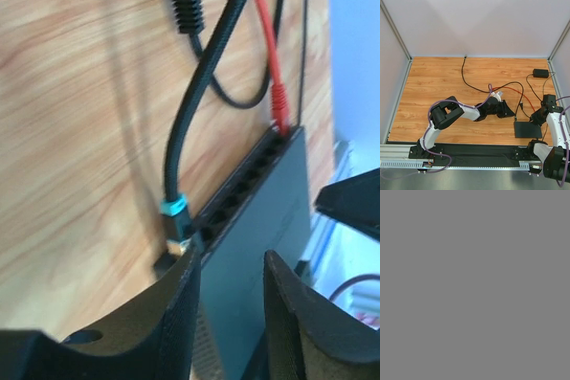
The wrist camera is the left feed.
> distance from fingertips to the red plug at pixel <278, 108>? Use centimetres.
16 cm
